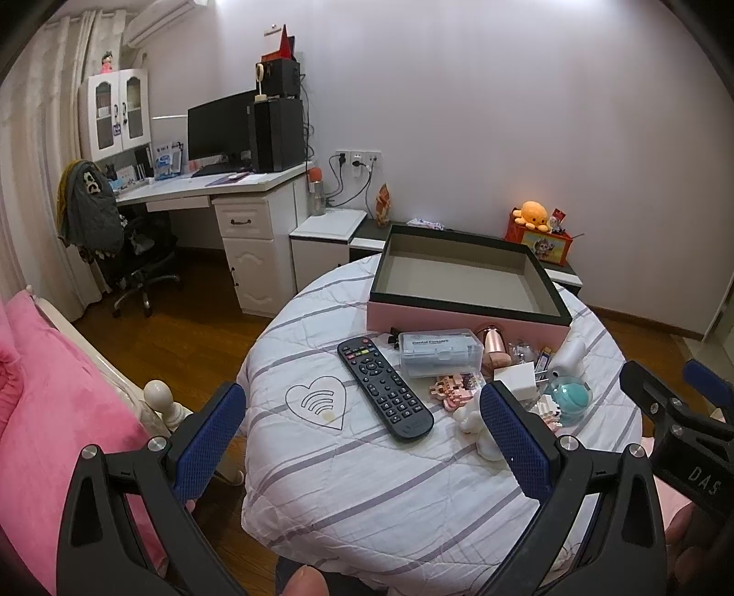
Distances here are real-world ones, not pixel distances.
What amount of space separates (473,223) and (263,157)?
1.152 meters

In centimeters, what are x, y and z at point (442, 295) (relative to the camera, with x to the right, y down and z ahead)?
(13.0, -1.1, 43.3)

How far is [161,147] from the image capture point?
60.65 inches

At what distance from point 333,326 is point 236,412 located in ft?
0.913

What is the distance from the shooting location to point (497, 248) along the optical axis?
1.646 ft

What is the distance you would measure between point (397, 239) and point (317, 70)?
1299 millimetres

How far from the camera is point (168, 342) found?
4.231 ft

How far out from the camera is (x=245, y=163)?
4.363 ft

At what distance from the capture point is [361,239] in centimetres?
133.8

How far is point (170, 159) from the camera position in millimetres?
1560

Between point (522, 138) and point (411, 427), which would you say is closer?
point (411, 427)

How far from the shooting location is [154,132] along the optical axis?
1494mm

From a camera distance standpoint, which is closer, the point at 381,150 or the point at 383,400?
the point at 383,400

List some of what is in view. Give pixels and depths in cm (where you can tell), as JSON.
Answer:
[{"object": "pink bed", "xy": [55, 413]}, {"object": "round striped table", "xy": [367, 486], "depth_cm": 20.7}, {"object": "black remote", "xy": [386, 388], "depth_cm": 28.4}, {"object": "black chair", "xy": [133, 257], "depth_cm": 132.3}, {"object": "clear plastic case", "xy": [439, 353]}]

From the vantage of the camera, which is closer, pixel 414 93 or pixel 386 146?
pixel 414 93

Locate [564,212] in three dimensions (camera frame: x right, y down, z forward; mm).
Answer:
(1166, -512, 1244)

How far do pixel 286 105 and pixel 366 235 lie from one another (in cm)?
78.0

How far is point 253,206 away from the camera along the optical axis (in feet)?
3.611
